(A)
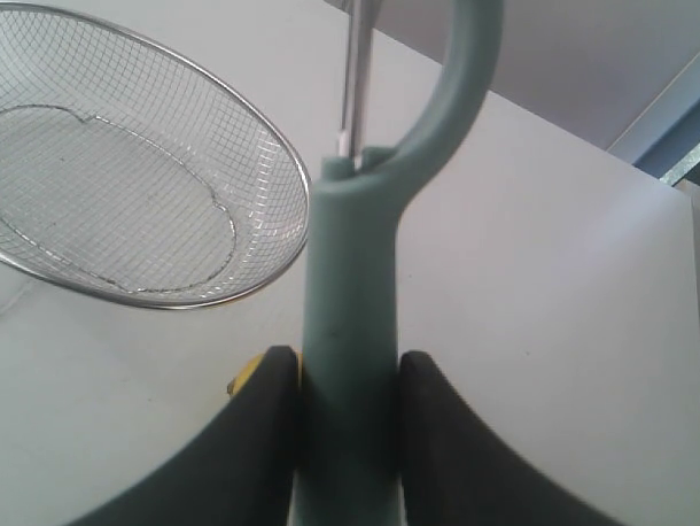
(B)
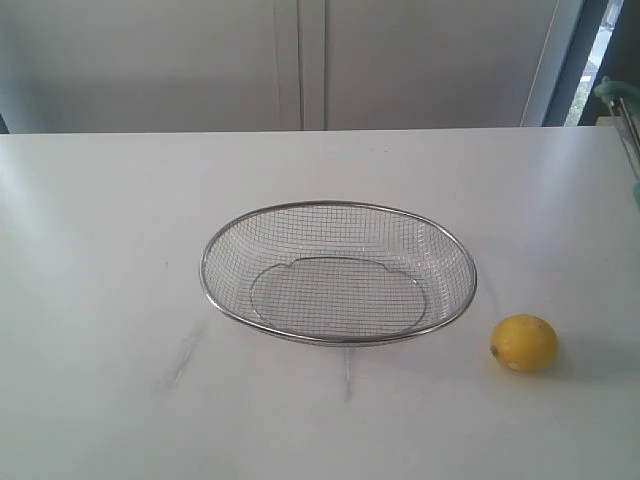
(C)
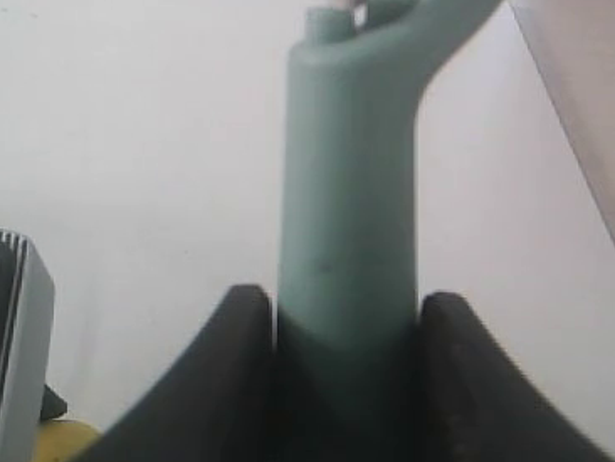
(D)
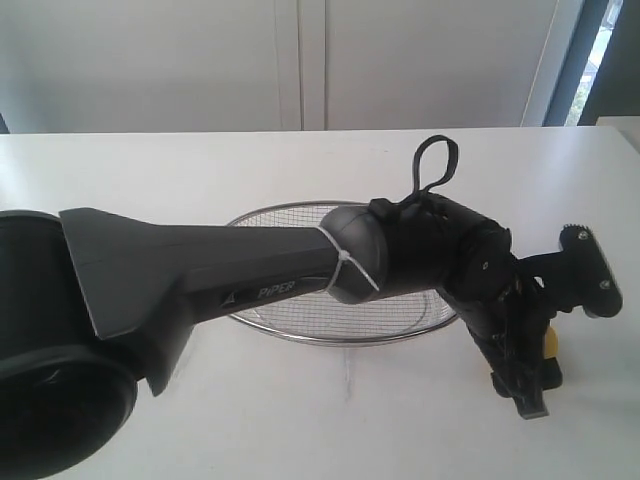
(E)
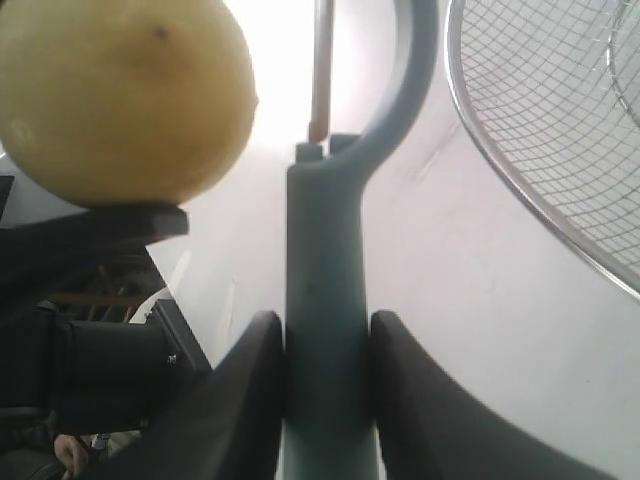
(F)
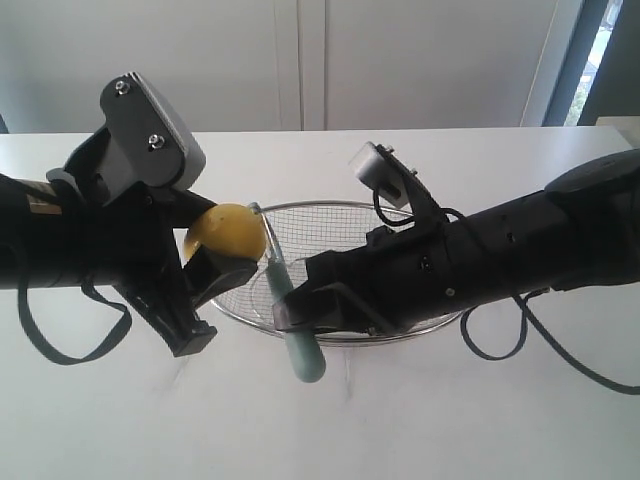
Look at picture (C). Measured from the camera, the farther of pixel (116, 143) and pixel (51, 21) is pixel (51, 21).
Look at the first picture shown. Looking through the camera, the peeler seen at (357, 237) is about 104 mm away.
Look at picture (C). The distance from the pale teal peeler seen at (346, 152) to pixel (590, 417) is 401 mm.
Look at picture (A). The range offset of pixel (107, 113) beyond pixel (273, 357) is 356 mm.
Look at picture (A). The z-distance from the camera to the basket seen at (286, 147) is 429 mm.
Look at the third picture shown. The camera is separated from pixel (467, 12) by 103 mm.
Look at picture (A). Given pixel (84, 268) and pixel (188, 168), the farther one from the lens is pixel (188, 168).
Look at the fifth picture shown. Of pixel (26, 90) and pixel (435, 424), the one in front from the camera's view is pixel (435, 424).
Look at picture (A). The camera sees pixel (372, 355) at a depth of 106 mm.
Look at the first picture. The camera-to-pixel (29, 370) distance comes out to 345 mm.
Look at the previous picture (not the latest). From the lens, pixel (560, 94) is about 249 mm away.
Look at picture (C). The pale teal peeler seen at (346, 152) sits 102 mm from the camera.
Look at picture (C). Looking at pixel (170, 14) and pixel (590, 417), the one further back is pixel (170, 14).
